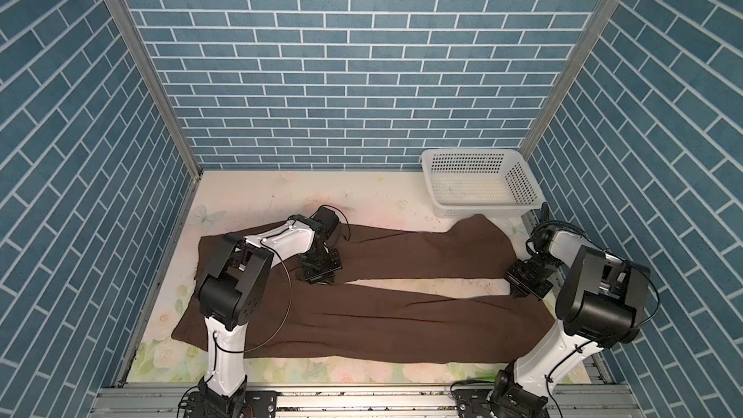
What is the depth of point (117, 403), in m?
1.07
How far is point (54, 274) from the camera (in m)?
0.65
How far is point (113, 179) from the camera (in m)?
0.82
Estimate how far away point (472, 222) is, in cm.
103.4
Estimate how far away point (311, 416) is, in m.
0.75
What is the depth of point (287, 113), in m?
1.08
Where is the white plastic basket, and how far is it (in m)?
(460, 183), 1.199 m
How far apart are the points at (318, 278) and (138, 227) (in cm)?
51.8
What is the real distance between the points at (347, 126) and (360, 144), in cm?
9.4
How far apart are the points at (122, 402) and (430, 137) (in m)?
1.33
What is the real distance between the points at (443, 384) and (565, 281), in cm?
41.7
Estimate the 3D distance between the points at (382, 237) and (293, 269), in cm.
29.6
